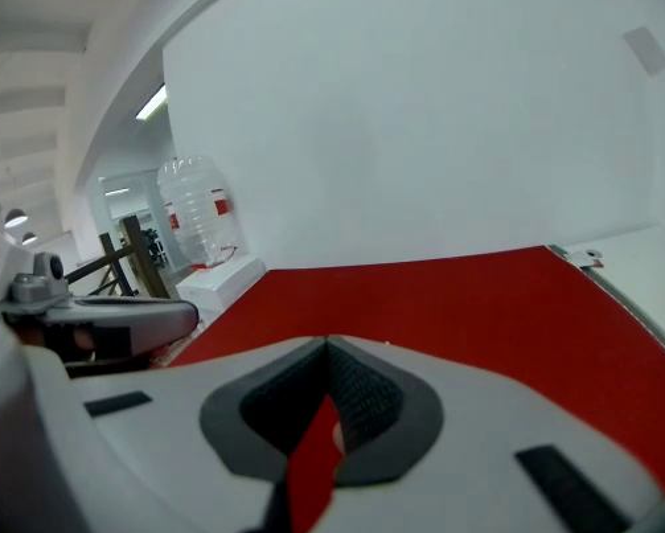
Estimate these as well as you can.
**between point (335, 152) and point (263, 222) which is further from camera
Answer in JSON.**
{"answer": "point (263, 222)"}

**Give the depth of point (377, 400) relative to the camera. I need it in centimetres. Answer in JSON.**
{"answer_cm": 7.0}

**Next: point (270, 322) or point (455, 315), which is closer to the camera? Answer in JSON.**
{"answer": "point (455, 315)"}

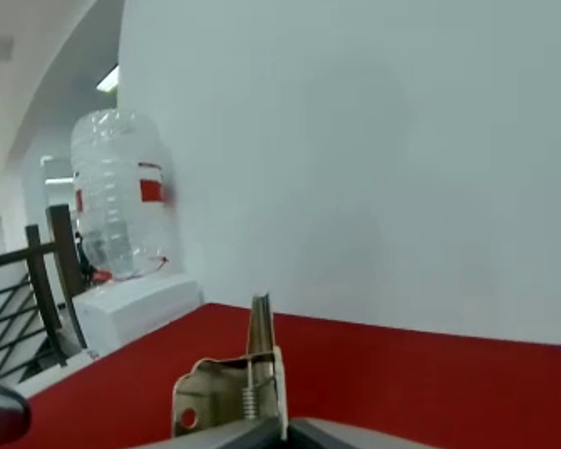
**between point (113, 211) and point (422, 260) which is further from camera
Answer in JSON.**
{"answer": "point (113, 211)"}

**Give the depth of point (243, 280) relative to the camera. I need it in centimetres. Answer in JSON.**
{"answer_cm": 65.2}

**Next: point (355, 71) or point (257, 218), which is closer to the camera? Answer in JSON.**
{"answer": "point (355, 71)"}

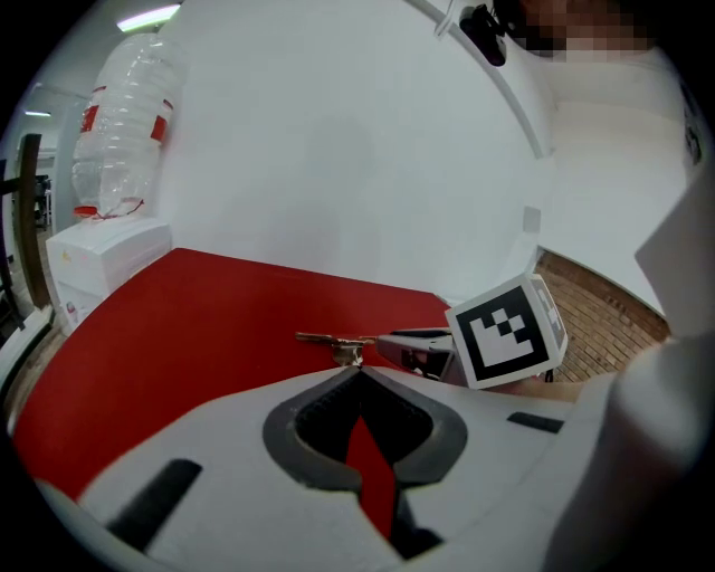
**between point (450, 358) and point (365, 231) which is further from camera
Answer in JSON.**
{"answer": "point (365, 231)"}

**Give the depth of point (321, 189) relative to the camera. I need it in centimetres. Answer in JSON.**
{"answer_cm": 48.6}

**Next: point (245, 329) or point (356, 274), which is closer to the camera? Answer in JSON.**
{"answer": "point (245, 329)"}

